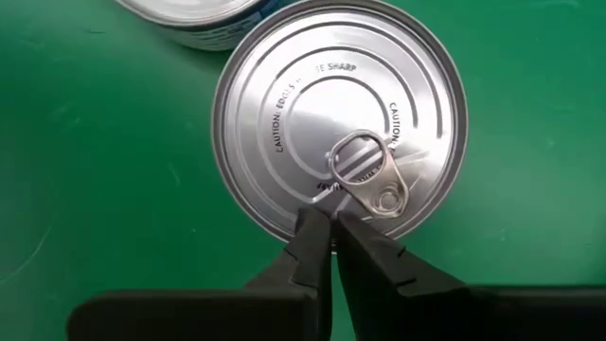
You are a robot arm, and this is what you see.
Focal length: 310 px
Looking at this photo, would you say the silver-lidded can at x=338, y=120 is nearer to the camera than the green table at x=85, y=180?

Yep

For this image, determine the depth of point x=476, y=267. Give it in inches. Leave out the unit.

5.1

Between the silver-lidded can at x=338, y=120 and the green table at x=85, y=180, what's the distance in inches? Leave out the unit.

4.5

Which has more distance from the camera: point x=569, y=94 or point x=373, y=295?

point x=569, y=94

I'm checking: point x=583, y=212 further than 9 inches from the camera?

Nope

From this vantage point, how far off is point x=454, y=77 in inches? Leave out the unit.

4.0

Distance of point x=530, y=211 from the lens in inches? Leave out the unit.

4.9

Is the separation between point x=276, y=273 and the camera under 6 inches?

Yep

